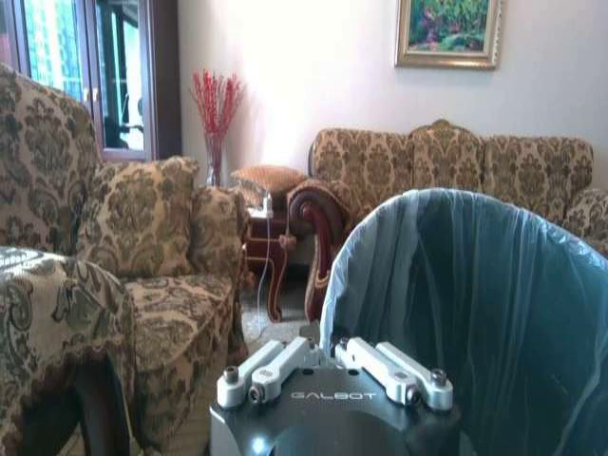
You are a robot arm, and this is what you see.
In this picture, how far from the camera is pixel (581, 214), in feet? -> 6.9
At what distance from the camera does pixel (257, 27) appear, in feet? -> 8.3
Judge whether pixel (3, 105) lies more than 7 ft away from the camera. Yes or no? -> No
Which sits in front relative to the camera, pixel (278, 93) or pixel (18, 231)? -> pixel (18, 231)
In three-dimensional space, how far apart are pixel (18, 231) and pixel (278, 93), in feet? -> 6.4
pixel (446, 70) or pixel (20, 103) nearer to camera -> pixel (20, 103)
